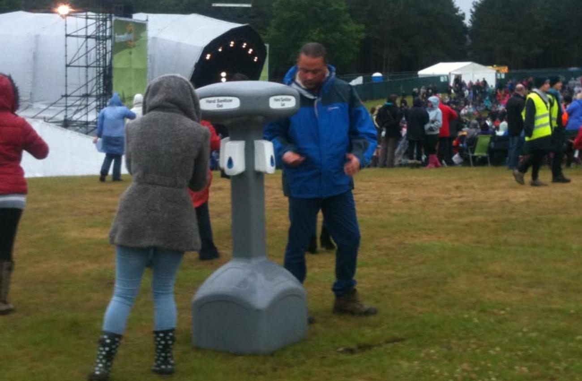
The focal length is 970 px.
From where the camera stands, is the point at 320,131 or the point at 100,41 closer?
the point at 320,131

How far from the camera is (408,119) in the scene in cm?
2123

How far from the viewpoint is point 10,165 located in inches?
268

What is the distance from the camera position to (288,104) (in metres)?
5.86

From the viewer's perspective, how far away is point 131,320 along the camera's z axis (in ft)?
22.2

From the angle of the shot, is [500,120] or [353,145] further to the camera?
[500,120]

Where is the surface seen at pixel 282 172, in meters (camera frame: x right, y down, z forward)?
(-0.06, -0.12, 6.63)

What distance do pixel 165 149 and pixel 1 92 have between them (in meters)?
2.23

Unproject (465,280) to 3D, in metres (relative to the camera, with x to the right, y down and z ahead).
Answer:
(1.42, 0.73, 7.86)

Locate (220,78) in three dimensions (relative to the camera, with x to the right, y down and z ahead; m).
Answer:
(-2.75, -4.38, 37.88)

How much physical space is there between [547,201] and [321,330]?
7.31 m

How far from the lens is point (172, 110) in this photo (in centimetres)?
530

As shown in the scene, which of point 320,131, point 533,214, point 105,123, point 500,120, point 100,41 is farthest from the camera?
point 100,41

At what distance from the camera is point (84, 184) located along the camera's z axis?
1753 cm

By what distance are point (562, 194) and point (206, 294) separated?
29.2 ft

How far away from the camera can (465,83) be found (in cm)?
6341

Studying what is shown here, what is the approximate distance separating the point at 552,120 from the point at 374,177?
4.42m

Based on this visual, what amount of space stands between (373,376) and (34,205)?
382 inches

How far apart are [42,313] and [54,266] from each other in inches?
76.9

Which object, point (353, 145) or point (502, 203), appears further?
point (502, 203)

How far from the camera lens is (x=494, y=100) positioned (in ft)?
178

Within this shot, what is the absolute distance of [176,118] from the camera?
527cm

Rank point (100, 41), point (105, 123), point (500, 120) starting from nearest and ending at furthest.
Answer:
point (105, 123) → point (500, 120) → point (100, 41)
